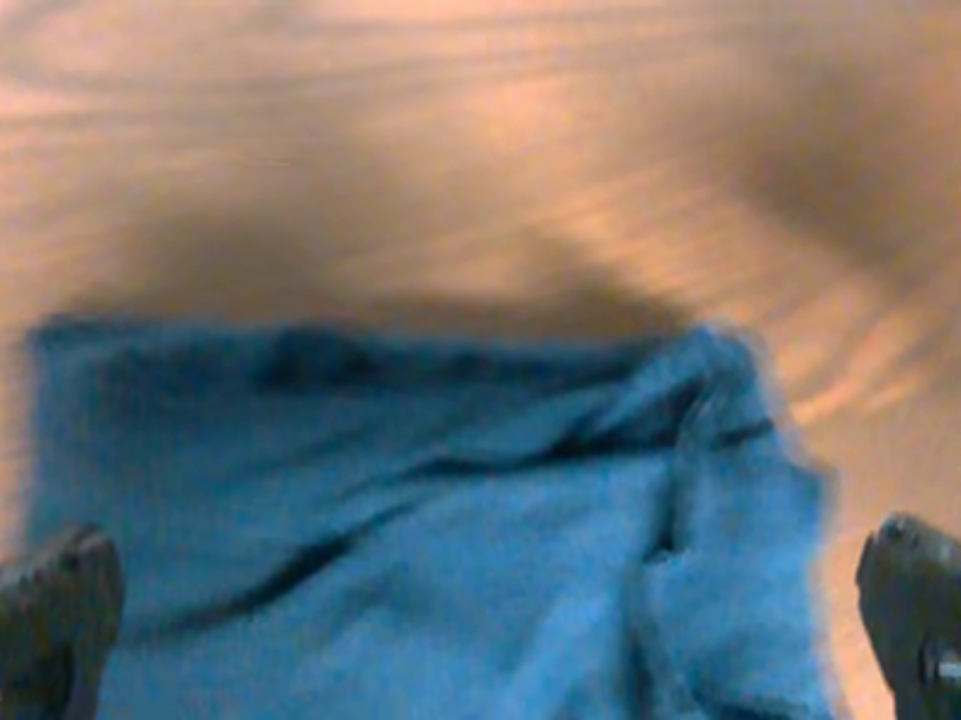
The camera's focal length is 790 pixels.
Does the blue cloth at (446, 529) appear on the left or right relative to the tool tip?
Left
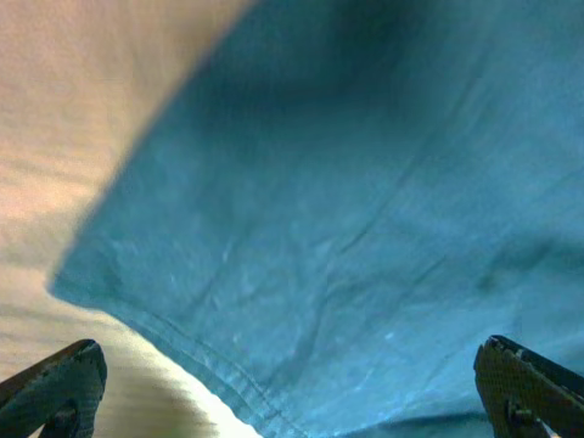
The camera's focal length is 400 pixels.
Does the garment at (392, 194) appear on the left or right relative to the tool tip?
Right
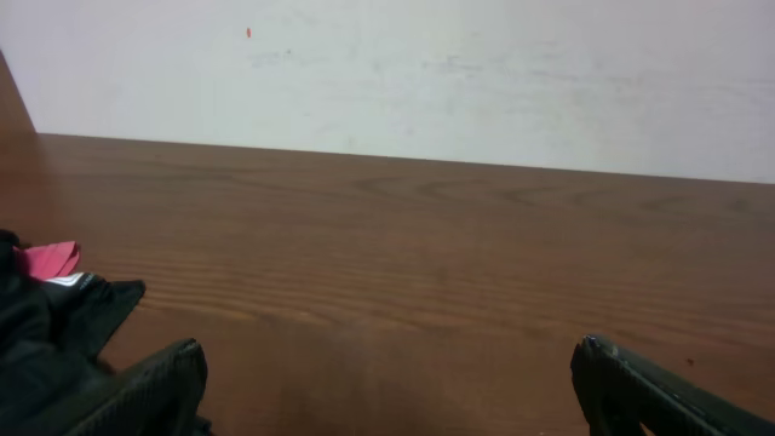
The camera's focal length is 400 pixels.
Does the black garment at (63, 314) appear on the left or right relative to the tool tip?
Left
